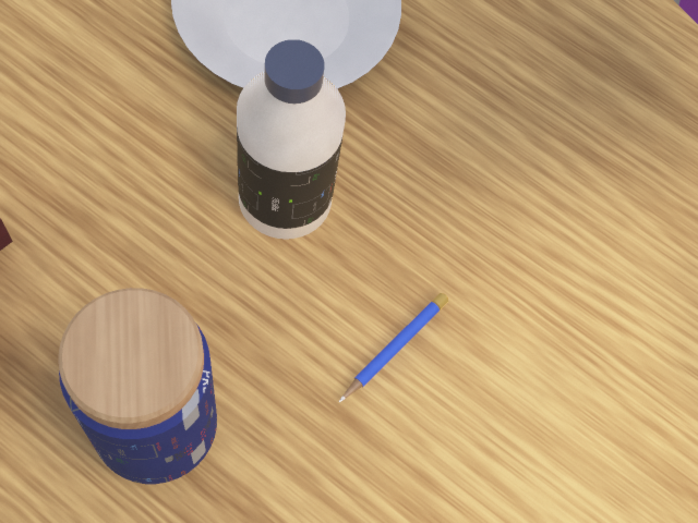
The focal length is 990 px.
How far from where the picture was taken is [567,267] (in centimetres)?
62.6

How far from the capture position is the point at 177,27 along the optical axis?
64.6cm

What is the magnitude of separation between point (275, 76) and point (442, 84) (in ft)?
0.684

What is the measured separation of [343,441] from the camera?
1.863 feet

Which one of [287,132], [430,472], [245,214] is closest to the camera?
[287,132]

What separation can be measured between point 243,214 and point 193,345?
0.182 metres

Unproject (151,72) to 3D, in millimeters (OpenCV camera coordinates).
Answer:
(-131, -125, 656)

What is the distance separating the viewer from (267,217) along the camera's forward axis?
59.2cm

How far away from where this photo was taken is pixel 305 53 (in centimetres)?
49.9

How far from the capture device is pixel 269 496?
21.72 inches

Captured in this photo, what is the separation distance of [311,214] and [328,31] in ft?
0.506

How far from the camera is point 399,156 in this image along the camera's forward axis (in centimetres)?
64.7

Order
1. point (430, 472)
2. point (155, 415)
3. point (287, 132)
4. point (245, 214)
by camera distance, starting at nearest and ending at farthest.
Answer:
point (155, 415) < point (287, 132) < point (430, 472) < point (245, 214)

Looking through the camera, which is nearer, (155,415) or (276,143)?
(155,415)

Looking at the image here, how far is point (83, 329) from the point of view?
446 mm

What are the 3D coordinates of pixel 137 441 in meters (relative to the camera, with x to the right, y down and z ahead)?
(-0.096, 0.083, 0.453)

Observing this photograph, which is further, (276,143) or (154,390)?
(276,143)

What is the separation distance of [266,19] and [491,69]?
0.158 meters

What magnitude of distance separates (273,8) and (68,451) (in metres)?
0.325

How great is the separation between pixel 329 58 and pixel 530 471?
0.299 m

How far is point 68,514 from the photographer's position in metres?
0.538

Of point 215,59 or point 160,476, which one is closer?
point 160,476

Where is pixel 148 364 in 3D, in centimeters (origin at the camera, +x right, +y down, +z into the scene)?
(-8.9, 4.6, 44.3)
